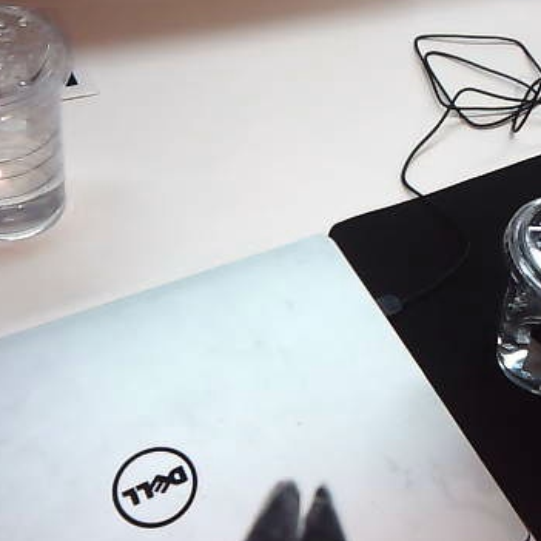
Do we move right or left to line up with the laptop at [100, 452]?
The laptop at [100, 452]? left.
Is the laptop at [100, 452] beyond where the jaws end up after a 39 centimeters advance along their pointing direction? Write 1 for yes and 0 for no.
0
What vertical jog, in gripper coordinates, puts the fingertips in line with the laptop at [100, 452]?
It's 19.2 centimeters down in the gripper's frame.
